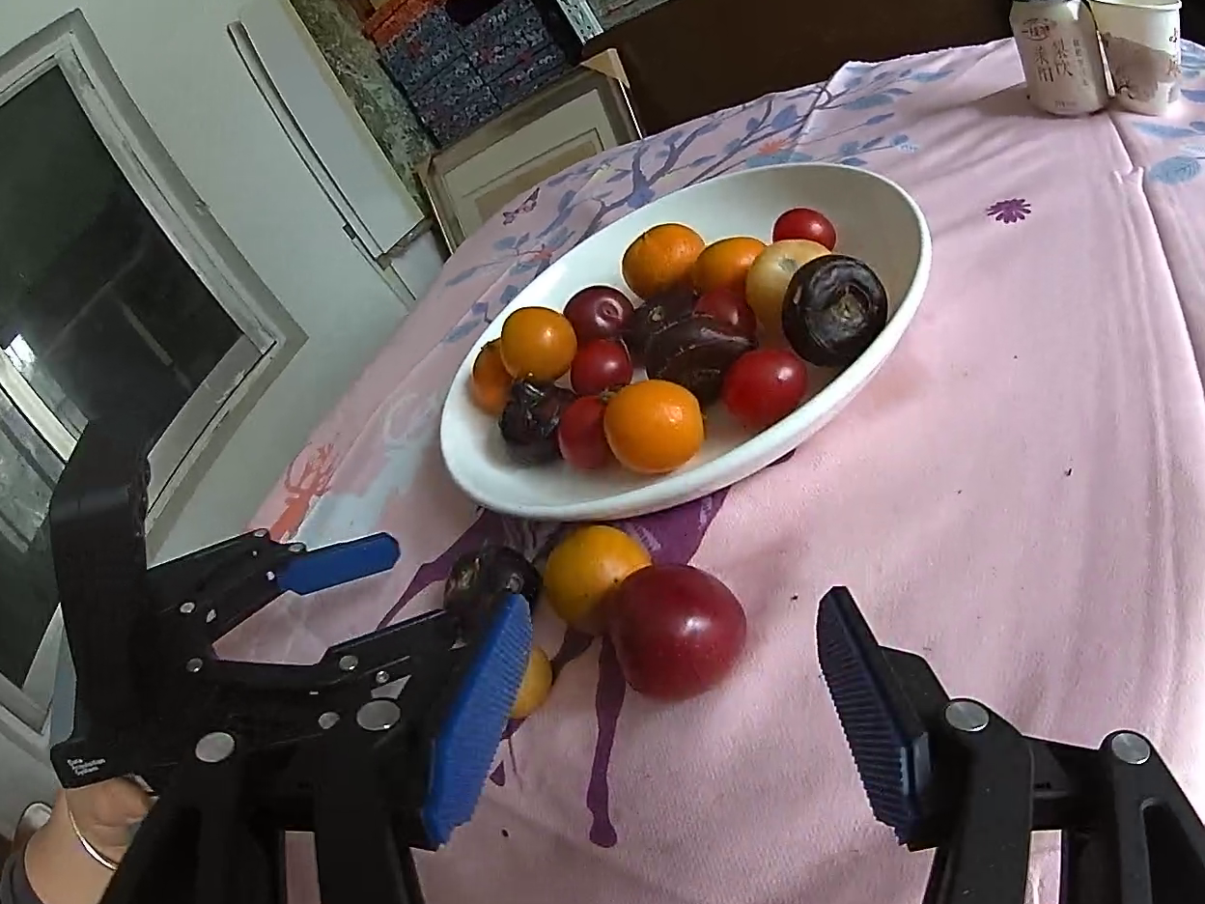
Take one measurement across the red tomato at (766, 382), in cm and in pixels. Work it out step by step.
Physical size ≈ 3.2 cm
Edges: (728, 409), (801, 360)
Size in pixels = √((801 - 728)² + (409 - 360)²) = 88 px
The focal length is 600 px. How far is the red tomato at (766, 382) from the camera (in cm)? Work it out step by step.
Depth = focal length · physical size / size in pixels = 600 · 3.2 / 88 = 21.8 cm
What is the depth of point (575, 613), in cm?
18.5
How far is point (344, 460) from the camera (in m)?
0.408
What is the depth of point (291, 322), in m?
1.178
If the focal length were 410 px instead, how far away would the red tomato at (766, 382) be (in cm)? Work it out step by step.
Depth = focal length · physical size / size in pixels = 410 · 3.2 / 88 = 14.9 cm
